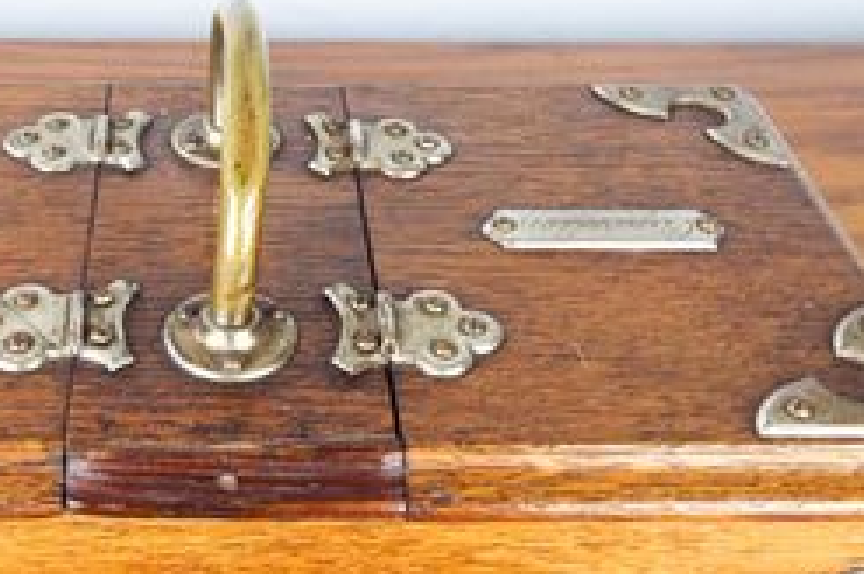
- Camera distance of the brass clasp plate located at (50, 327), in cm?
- Roughly 38.5 cm from the viewpoint.
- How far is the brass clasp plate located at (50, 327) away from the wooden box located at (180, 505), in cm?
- It's about 5.2 cm.
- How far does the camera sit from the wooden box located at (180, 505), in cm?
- I'd say 36.0 cm.
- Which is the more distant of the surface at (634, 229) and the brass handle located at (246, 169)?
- The surface at (634, 229), by depth.
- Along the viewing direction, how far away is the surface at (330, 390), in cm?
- Its depth is about 37.3 cm.
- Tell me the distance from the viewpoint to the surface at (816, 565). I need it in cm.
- About 38.5 cm.
